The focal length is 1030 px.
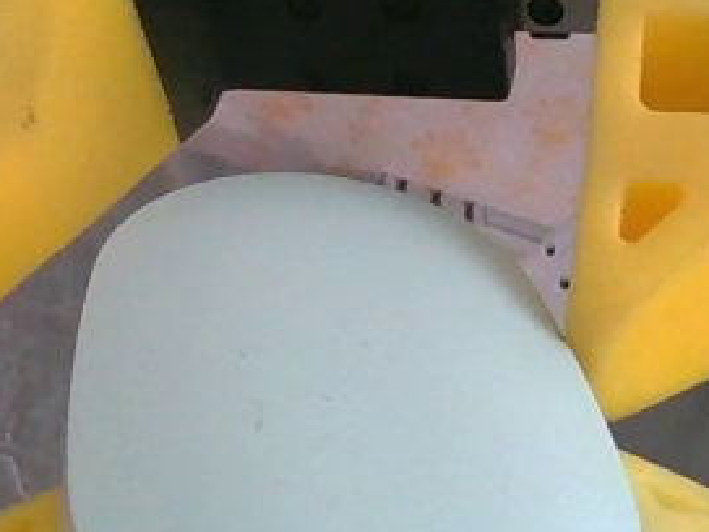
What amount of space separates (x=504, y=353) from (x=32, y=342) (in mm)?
542

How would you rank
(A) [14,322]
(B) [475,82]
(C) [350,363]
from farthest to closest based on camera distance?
(A) [14,322] > (B) [475,82] > (C) [350,363]

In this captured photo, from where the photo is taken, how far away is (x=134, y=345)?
0.253 ft

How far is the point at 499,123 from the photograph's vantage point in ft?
2.656

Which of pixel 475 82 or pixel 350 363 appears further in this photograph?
pixel 475 82

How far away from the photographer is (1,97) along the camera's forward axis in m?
0.117

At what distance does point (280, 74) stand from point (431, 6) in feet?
0.103

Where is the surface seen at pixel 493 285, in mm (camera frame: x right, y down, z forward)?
(12, 2, 89)

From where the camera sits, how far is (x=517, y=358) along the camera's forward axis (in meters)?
0.083

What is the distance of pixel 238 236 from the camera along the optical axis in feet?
0.290

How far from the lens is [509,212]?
2.828 ft

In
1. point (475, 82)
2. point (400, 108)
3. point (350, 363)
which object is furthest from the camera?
point (400, 108)

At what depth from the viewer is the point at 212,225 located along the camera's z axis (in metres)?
0.090

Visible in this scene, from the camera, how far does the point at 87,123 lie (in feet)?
0.447

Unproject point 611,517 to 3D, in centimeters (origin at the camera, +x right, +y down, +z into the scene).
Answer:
(1.8, 1.7, 7.4)

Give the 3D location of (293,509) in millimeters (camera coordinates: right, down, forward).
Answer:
(-4, 16, 68)

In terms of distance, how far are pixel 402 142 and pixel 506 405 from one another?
75.7 centimetres

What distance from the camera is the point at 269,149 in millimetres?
835

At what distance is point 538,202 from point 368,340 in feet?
2.589

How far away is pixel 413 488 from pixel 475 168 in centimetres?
77.8

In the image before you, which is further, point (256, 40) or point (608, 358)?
point (256, 40)
